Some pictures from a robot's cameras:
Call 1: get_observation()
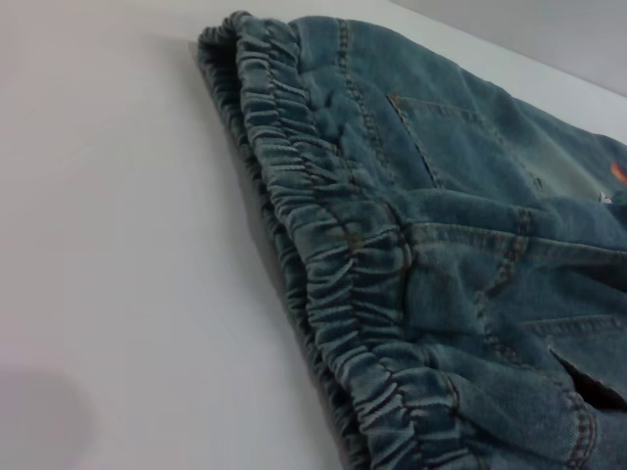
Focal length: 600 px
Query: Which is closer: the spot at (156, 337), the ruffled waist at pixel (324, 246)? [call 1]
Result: Should be the spot at (156, 337).
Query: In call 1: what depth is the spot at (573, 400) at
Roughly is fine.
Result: Roughly 0.31 metres.
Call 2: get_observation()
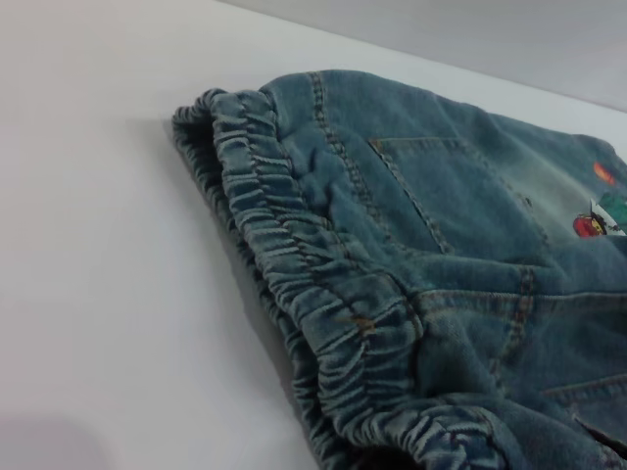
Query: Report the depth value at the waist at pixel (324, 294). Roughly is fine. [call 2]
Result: The waist at pixel (324, 294) sits about 0.29 metres away.
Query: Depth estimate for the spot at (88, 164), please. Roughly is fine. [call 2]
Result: That's 0.31 metres.
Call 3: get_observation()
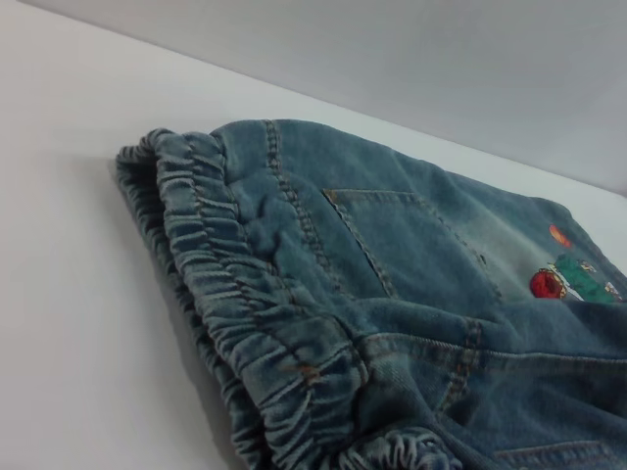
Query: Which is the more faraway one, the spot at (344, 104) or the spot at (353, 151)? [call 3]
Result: That would be the spot at (344, 104).
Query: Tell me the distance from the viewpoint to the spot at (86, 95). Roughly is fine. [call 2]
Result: About 0.34 metres from the camera.
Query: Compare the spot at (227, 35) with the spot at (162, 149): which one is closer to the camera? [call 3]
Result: Going with the spot at (162, 149).
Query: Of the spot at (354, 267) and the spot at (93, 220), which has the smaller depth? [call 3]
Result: The spot at (93, 220).
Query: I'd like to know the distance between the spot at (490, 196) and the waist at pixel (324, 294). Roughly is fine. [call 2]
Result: My estimate is 0.21 metres.
